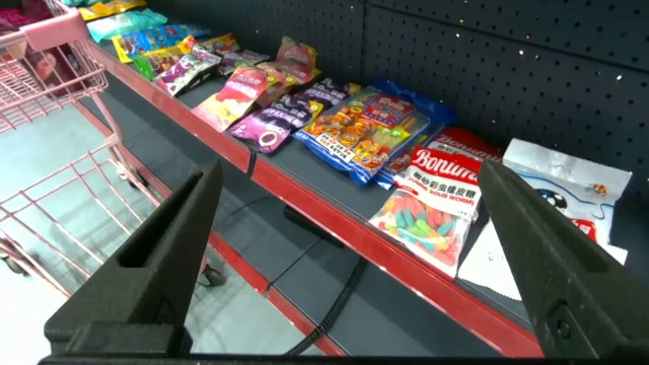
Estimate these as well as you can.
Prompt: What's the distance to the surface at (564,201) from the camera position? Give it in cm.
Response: Around 41.8 centimeters

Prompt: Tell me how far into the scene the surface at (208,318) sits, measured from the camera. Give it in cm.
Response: Around 89.2 centimeters

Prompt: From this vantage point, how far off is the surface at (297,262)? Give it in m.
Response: Around 0.876 meters

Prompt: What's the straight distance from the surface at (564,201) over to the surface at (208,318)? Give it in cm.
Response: Around 84.5 centimeters

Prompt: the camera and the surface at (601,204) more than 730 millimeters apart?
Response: No

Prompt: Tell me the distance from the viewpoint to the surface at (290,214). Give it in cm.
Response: Around 95.6 centimeters

